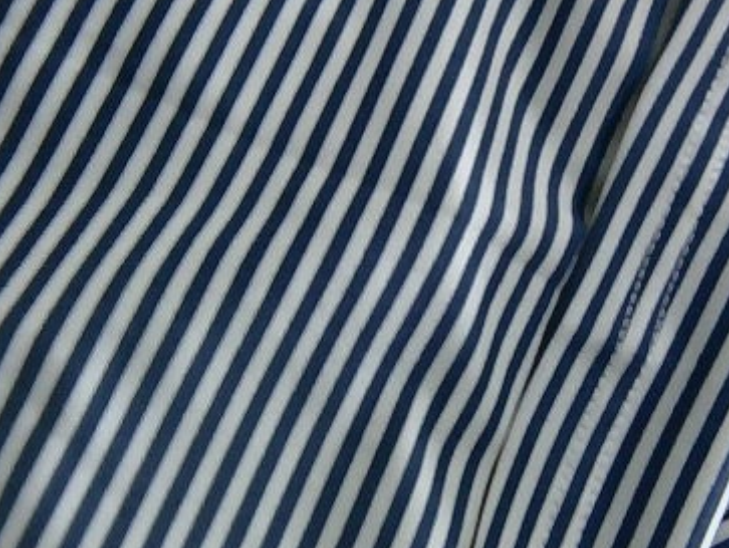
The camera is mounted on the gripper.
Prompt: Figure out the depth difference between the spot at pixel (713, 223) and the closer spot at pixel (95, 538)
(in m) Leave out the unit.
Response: 0.028

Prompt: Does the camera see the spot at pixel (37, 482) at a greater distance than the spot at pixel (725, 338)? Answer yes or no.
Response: No

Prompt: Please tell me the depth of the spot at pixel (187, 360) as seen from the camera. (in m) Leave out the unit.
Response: 0.164

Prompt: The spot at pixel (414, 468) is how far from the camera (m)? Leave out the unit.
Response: 0.169

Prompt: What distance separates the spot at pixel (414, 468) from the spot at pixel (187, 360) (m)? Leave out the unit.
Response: 0.045

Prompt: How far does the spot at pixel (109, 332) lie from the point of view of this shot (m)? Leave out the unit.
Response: 0.162

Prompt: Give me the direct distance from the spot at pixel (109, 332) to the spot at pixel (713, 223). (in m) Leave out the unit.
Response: 0.118

